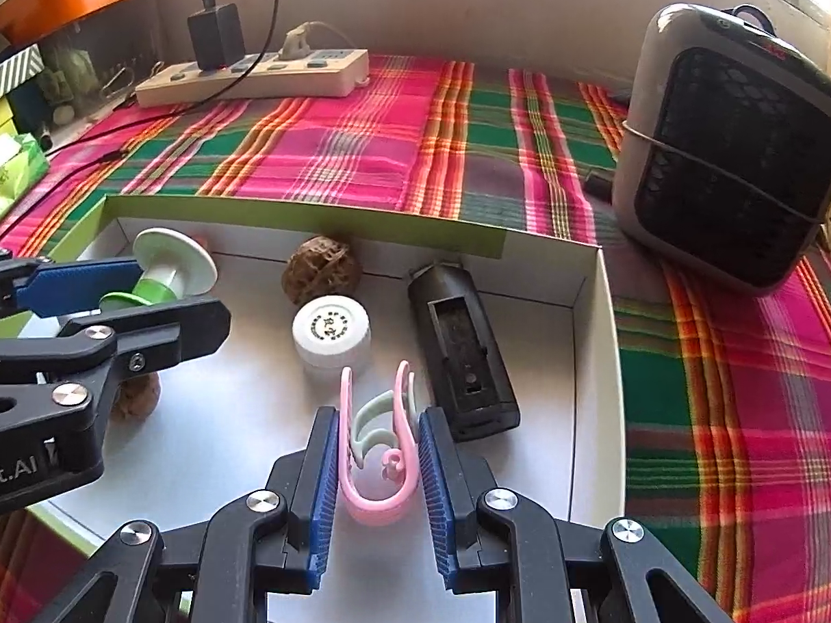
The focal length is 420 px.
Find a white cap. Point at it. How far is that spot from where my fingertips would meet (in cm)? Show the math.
Where the fingertips would meet: at (379, 429), depth ≈ 12.9 cm
White cap: at (330, 329), depth ≈ 14.3 cm
Forward = object depth − fingertip depth = 14.3 − 12.9 = 1.4 cm
Right of the fingertips ≈ -1.6 cm
Down from the fingertips ≈ -3.1 cm
Distance = √(forward² + right² + down²) = √(1.4² + (-1.6)² + (-3.1)²) = 3.8 cm
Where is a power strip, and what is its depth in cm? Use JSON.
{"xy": [327, 73], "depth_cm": 31.3}
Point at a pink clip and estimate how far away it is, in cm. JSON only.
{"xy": [399, 459], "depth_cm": 10.8}
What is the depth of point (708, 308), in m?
0.164
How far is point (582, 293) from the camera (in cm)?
15.3
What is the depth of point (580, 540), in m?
0.067
